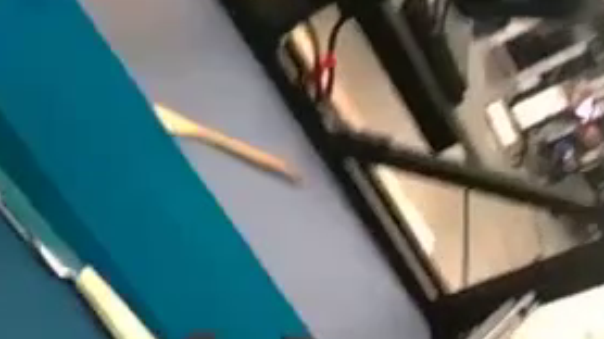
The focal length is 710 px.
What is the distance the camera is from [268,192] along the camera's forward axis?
558 mm

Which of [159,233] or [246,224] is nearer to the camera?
[159,233]

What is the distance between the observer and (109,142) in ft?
1.09

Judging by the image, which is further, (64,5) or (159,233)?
(159,233)

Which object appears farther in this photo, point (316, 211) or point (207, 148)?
point (316, 211)

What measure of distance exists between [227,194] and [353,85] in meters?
0.31

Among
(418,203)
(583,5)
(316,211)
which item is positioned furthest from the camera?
(418,203)

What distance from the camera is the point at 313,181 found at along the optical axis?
65.0 cm

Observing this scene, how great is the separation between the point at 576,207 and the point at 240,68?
33.3cm

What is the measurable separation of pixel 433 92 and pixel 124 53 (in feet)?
2.13

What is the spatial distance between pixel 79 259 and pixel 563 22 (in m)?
0.23

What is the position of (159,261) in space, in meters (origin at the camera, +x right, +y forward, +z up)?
(-0.074, 0.357, -0.048)

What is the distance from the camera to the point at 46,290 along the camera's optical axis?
298 millimetres

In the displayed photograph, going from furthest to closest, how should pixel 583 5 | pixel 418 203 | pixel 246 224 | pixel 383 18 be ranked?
pixel 383 18, pixel 418 203, pixel 246 224, pixel 583 5

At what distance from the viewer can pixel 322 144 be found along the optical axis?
2.257 feet

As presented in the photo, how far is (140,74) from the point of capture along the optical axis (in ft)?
1.53

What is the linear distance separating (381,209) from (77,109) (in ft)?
1.46

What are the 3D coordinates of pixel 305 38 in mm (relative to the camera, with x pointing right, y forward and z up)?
(-1, 698, 124)

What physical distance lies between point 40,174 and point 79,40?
7.1 cm

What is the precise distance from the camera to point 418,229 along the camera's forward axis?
79.0 centimetres

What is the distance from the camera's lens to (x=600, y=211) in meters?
0.69

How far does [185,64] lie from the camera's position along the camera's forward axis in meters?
0.53

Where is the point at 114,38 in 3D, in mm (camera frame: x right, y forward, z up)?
(-124, 459, 86)
